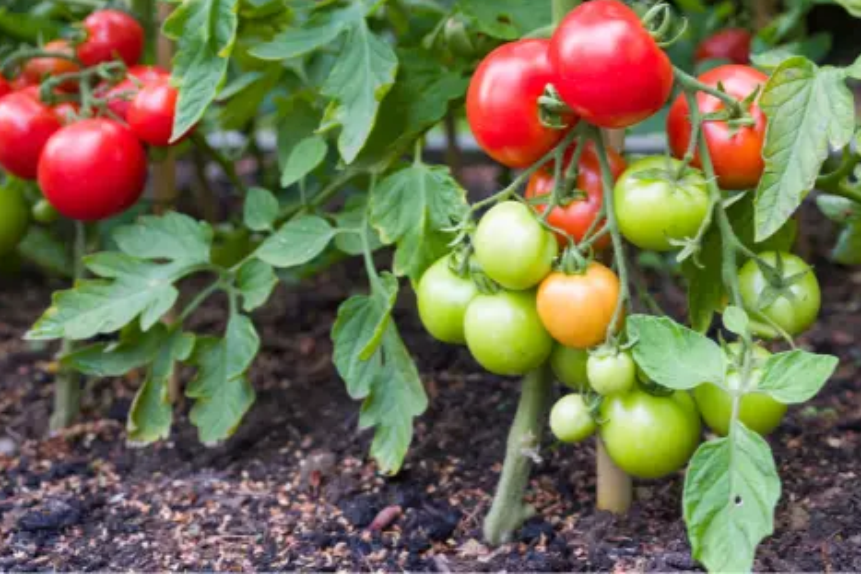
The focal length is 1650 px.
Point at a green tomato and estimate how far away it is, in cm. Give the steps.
Position in the image: (649, 432)
Edges: (600, 432), (701, 432)
Span in the image = 701 - 600 = 101 px
Actual span ≈ 5.3 cm
Distance = focal length * actual span / span in the image = 1650 * 5.3 / 101 = 86.6 cm
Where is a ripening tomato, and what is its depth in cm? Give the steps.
Position in the image: (513, 104)
Edges: (513, 41), (513, 167)
Span in the image = 167 - 41 = 126 px
Actual span ≈ 6.7 cm
Distance = focal length * actual span / span in the image = 1650 * 6.7 / 126 = 87.7 cm
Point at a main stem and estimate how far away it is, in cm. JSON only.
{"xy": [539, 381], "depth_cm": 96.7}
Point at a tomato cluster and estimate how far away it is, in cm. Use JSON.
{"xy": [61, 130], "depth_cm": 105.5}
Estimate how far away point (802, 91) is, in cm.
82.8
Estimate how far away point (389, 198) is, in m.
0.985
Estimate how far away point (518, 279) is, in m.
0.859
